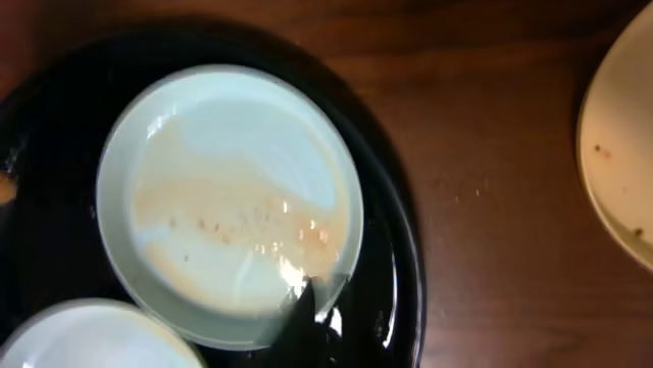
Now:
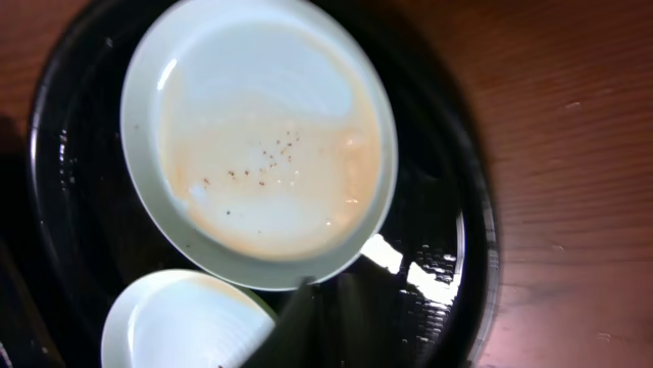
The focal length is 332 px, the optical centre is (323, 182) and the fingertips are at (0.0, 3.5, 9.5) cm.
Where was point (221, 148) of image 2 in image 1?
[196, 199]
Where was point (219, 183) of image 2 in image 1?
[187, 227]
